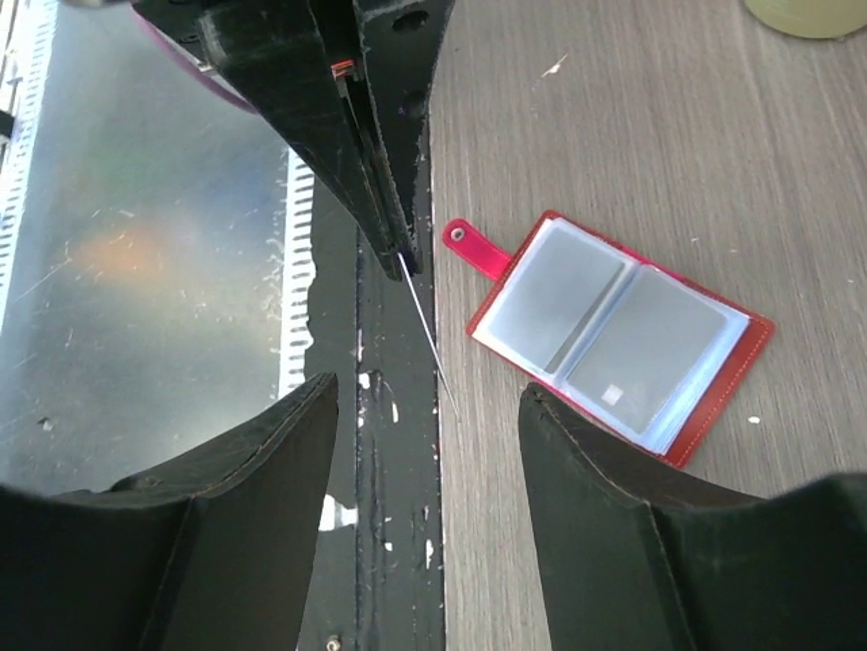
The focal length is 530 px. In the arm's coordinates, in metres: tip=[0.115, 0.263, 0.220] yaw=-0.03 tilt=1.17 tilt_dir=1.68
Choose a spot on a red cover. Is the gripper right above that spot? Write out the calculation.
Red cover: at (462, 238)
Spot straight below the gripper: (531, 436)
Error right in the image ~ -0.037 m
Error up in the image ~ 0.129 m
Image right, in the arm's axes = (cos(yaw), sin(yaw)) = (cos(-0.03), sin(-0.03)) = (1.000, -0.030)
Image up, in the arm's axes = (-sin(yaw), cos(yaw)) = (0.030, 1.000)
Move = error right * image right + error up * image up = -0.037 * (1.000, -0.030) + 0.129 * (0.030, 1.000) = (-0.033, 0.130) m
Target = tip + move = (0.115, 0.263) + (-0.033, 0.130) = (0.082, 0.393) m
Distance to move = sqrt((-0.033)**2 + 0.130**2) = 0.134 m
Lined up (within 0.02 m)? 0.134 >= 0.02, so no
